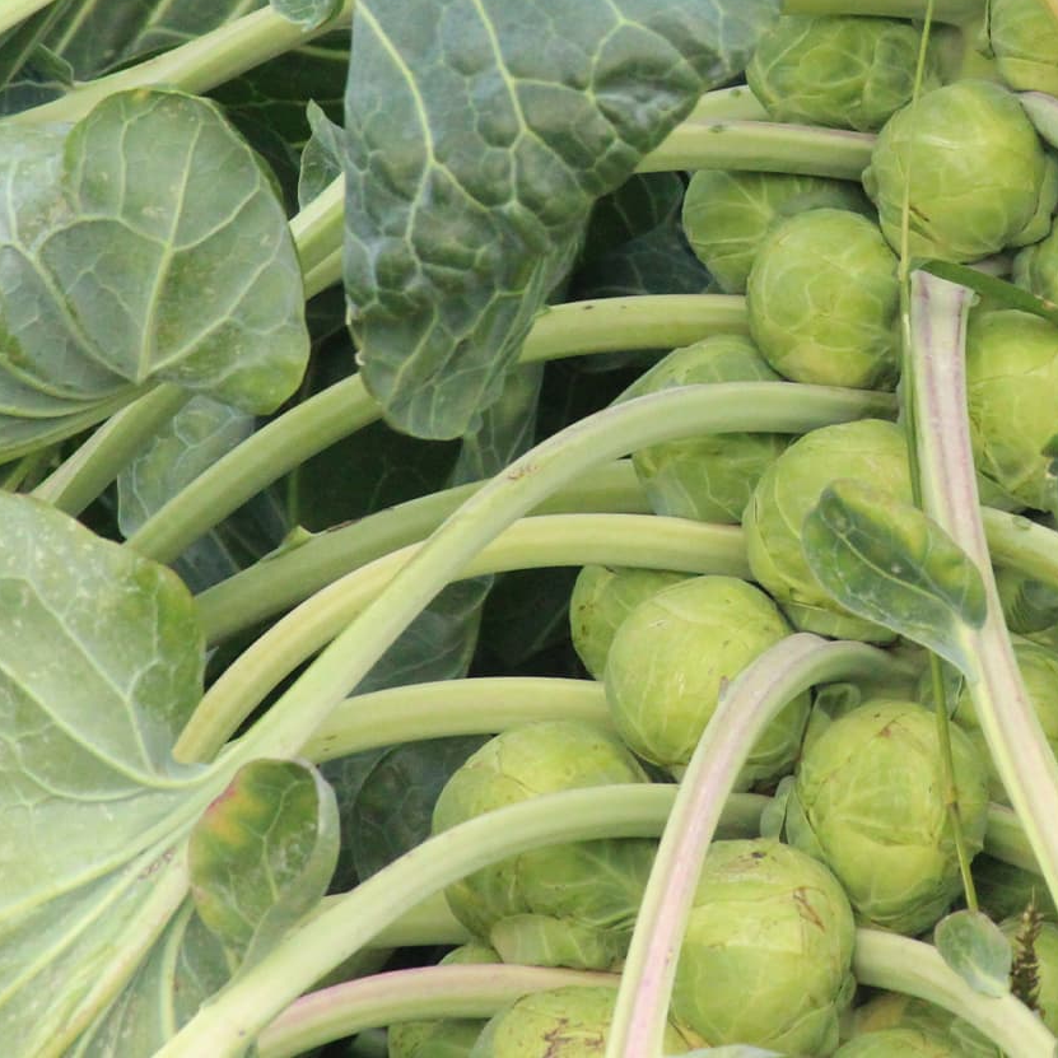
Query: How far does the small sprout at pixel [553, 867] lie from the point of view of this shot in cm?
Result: 47.9 centimetres
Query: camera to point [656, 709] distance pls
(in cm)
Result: 48.4 centimetres
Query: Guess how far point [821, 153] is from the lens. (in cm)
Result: 53.0 centimetres
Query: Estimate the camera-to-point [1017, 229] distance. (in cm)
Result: 51.7 centimetres
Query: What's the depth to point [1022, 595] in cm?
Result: 49.8 centimetres
